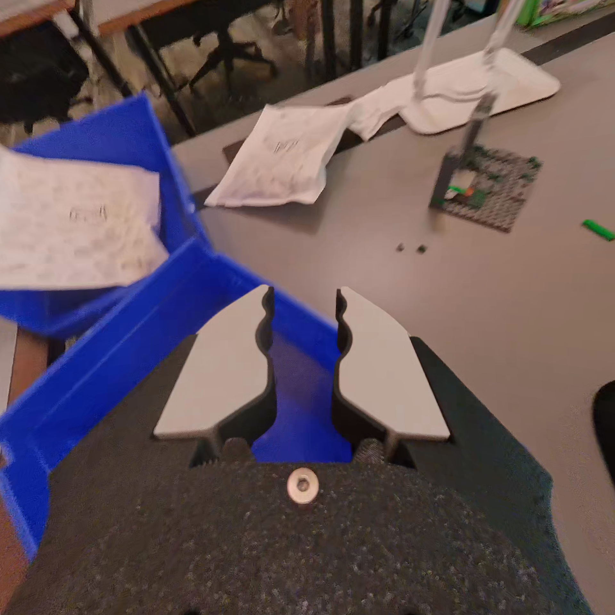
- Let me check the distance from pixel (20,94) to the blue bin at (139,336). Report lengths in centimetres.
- The vector from pixel (20,94) to the blue bin at (139,336) has a length of 205.6 centimetres.
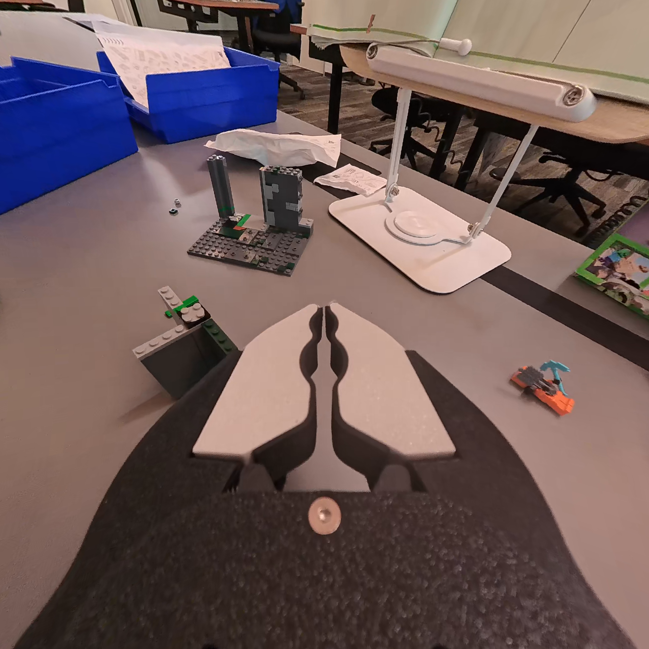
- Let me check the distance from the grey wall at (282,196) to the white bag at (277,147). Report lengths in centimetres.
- The vector from the grey wall at (282,196) to the white bag at (277,147) has a length of 18.2 centimetres.
